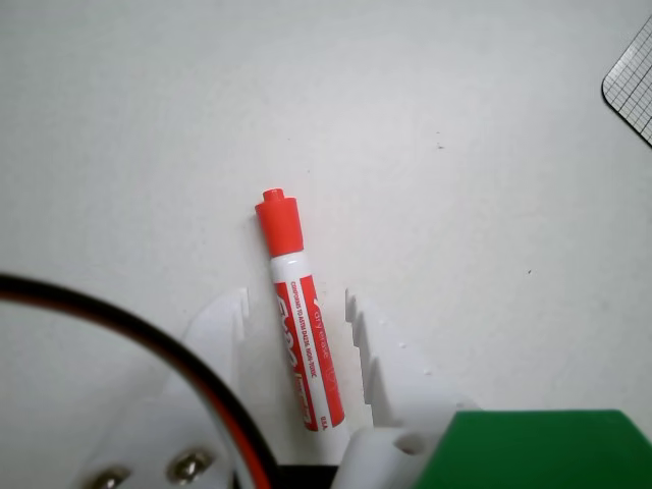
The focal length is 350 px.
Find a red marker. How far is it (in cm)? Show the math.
Pixel: (296, 320)
Edges: (272, 188), (326, 428)
Span in pixels = √((326 - 272)² + (428 - 188)²) = 246 px
Physical span ≈ 11.3 cm
Depth = focal length × physical span / span in pixels = 350 × 11.3 / 246 = 16.1 cm
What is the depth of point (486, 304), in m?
0.18
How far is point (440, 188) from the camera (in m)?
0.18
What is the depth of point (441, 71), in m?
0.18
